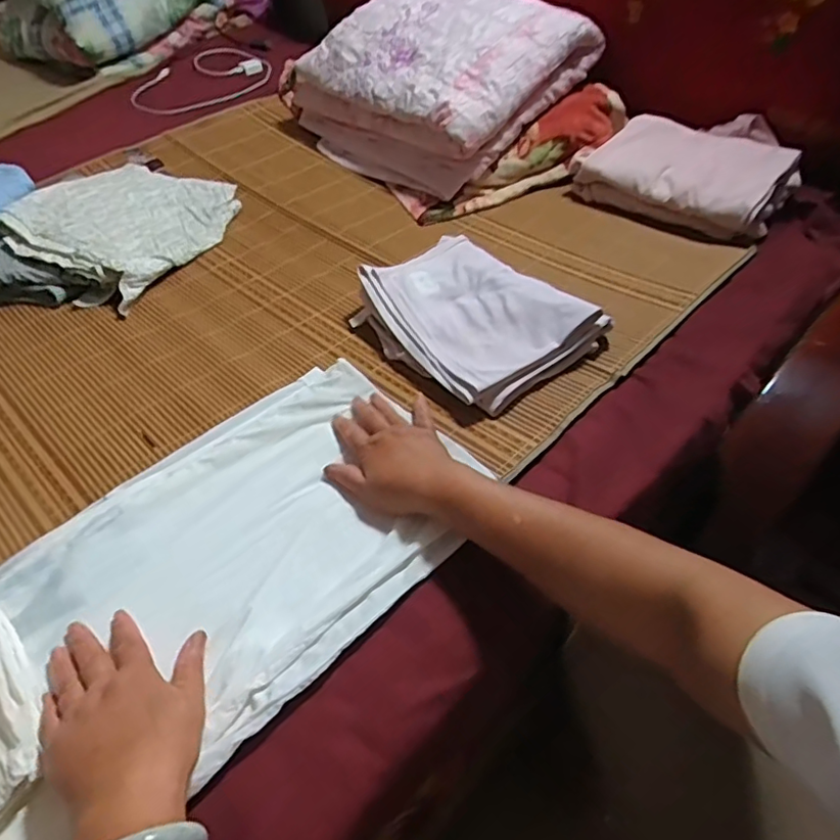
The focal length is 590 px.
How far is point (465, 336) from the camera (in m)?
0.693
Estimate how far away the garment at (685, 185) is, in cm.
93.6
